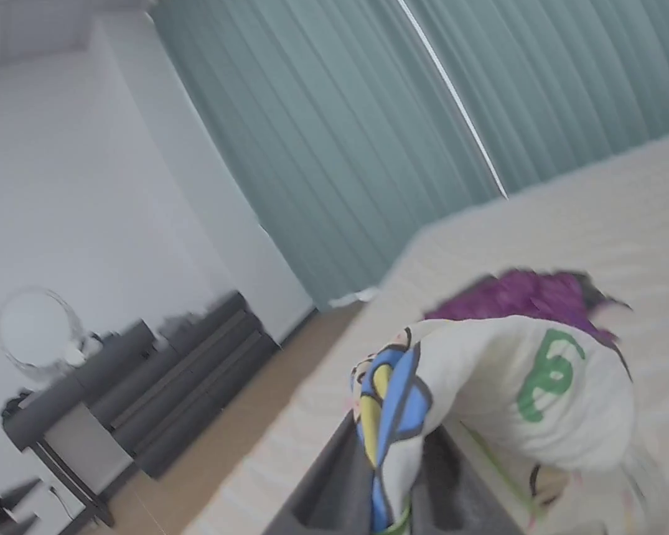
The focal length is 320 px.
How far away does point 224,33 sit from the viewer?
179.3cm

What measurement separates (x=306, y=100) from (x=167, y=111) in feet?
3.709

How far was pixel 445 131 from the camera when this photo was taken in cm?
143.6

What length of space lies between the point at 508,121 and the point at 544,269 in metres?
0.983

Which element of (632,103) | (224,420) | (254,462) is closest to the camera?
(254,462)

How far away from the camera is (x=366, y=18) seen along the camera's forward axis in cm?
132.7

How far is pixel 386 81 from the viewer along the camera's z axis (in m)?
1.455

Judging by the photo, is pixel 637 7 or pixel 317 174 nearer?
pixel 637 7

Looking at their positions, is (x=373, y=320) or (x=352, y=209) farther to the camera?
(x=352, y=209)

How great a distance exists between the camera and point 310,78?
1666mm

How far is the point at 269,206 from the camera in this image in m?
2.345

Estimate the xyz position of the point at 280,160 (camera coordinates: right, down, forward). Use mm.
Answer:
(-373, -709, 2083)

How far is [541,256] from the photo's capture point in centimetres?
66.9

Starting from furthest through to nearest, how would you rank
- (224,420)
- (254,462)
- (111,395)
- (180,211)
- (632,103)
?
(180,211) → (224,420) → (111,395) → (632,103) → (254,462)

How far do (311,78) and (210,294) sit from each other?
1.702m

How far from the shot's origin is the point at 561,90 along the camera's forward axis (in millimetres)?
1051

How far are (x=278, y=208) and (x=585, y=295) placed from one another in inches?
83.11

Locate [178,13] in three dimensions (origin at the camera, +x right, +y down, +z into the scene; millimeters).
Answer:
(-1246, -1848, 1887)

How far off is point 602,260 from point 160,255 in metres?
2.497

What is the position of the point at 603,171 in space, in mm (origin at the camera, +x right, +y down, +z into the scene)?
(903, -314, 822)

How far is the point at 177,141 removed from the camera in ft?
6.950

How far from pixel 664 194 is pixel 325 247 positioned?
77.29 inches

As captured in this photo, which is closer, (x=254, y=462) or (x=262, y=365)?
(x=254, y=462)
